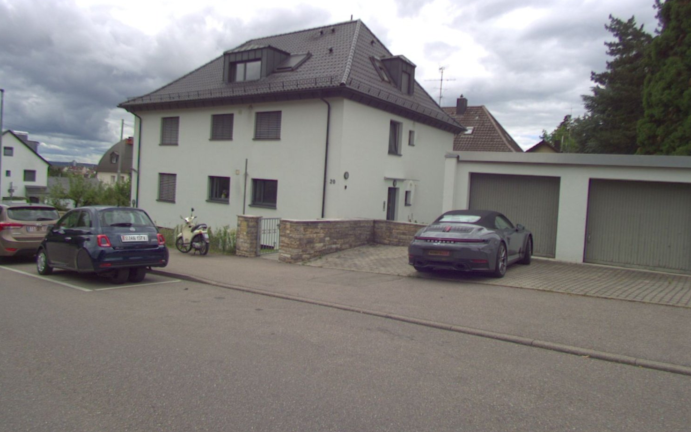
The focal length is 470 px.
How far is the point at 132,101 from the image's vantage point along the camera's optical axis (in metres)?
24.5

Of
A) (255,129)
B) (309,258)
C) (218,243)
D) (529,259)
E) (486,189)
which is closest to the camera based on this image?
(529,259)

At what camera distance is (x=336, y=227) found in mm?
13291

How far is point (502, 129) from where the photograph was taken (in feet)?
124

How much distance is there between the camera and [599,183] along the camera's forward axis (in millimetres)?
12148

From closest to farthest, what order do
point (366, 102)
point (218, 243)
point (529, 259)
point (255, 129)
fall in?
point (529, 259)
point (218, 243)
point (366, 102)
point (255, 129)

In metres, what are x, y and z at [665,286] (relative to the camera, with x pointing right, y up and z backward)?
(6.16, -1.31, -9.19)

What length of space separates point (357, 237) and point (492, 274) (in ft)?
18.0

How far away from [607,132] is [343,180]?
28.9m

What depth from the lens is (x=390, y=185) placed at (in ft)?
66.9

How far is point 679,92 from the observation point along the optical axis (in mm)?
26168

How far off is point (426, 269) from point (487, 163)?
474 cm

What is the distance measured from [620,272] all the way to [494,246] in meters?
3.93

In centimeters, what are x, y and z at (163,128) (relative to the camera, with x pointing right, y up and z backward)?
(-936, 436, -2365)

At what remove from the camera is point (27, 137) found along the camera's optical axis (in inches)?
2368

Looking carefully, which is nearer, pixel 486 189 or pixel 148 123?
pixel 486 189

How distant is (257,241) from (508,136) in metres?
30.1

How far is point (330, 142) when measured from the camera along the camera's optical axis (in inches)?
683

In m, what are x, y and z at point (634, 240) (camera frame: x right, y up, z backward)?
(7.18, -0.58, -11.82)

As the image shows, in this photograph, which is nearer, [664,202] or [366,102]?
[664,202]

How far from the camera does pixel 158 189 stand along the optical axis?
23.8 meters

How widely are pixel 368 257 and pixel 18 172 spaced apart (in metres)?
55.5

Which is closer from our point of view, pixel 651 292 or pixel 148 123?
pixel 651 292
